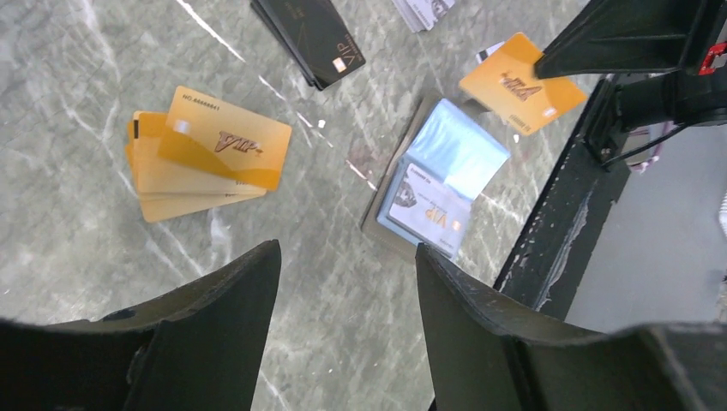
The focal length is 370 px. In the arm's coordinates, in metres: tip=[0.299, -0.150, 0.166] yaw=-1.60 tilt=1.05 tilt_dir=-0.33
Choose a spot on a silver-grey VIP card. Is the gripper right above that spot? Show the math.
Silver-grey VIP card: pixel (428, 210)
Going straight down, the gripper lands at: (261, 245)
Error right in the picture ≈ 0.149 m
Error up in the picture ≈ 0.033 m
Picture right, in the arm's axes = (cos(yaw), sin(yaw)) = (cos(-1.60), sin(-1.60)) = (-0.029, -1.000)
Picture up, in the arm's axes = (-sin(yaw), cos(yaw)) = (1.000, -0.029)
Move = error right × picture right + error up × picture up = 0.149 × (-0.029, -1.000) + 0.033 × (1.000, -0.029) = (0.029, -0.150) m
New position = tip + move = (0.299, -0.150) + (0.029, -0.150) = (0.328, -0.300) m
Length of the move = √(0.029² + (-0.150)²) = 0.153 m
Lined up (within 0.02 m)? 0.153 ≥ 0.02, so no
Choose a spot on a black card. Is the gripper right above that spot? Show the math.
Black card: pixel (306, 20)
Going straight down, the gripper lands at: (261, 245)
Error right in the picture ≈ 0.027 m
Error up in the picture ≈ 0.185 m
Picture right, in the arm's axes = (cos(yaw), sin(yaw)) = (cos(-1.60), sin(-1.60)) = (-0.029, -1.000)
Picture up, in the arm's axes = (-sin(yaw), cos(yaw)) = (1.000, -0.029)
Move = error right × picture right + error up × picture up = 0.027 × (-0.029, -1.000) + 0.185 × (1.000, -0.029) = (0.184, -0.032) m
New position = tip + move = (0.299, -0.150) + (0.184, -0.032) = (0.483, -0.182) m
Length of the move = √(0.184² + (-0.032)²) = 0.187 m
Lined up (within 0.02 m)? 0.187 ≥ 0.02, so no
